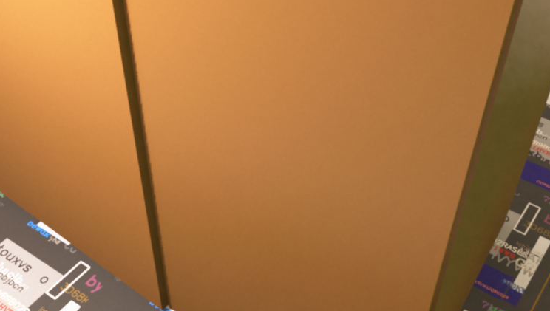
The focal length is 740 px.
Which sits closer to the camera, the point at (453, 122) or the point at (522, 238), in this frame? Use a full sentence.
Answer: Comparing the point at (453, 122) with the point at (522, 238), the nearer to the camera is the point at (453, 122).
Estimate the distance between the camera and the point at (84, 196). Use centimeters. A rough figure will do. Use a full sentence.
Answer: In camera coordinates, the point at (84, 196) has a depth of 79cm.
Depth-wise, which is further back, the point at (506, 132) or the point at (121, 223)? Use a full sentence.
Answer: When the point at (506, 132) and the point at (121, 223) are compared by camera distance, the farther is the point at (121, 223).
